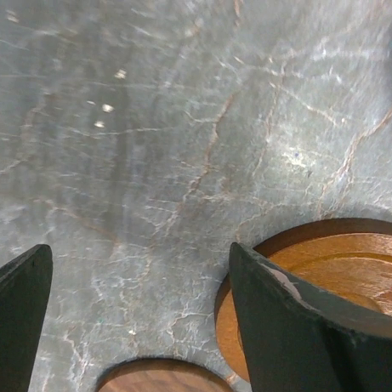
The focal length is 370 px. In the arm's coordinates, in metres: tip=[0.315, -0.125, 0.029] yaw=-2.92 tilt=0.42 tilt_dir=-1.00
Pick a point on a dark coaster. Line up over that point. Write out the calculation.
Dark coaster: pixel (164, 387)
Going straight down, the gripper lands at: (145, 228)
Error right in the image ≈ 0.011 m
Error up in the image ≈ -0.106 m
Image right, in the arm's axes = (cos(yaw), sin(yaw)) = (cos(-2.92), sin(-2.92)) = (-0.976, -0.220)
Image up, in the arm's axes = (-sin(yaw), cos(yaw)) = (0.220, -0.976)
Move = error right × image right + error up × image up = 0.011 × (-0.976, -0.220) + (-0.106) × (0.220, -0.976) = (-0.034, 0.101) m
New position = tip + move = (0.315, -0.125) + (-0.034, 0.101) = (0.281, -0.024) m
Distance to move = √((-0.034)² + 0.101²) = 0.107 m
Lined up to begin with (within 0.02 m)? 0.107 ≥ 0.02, so no
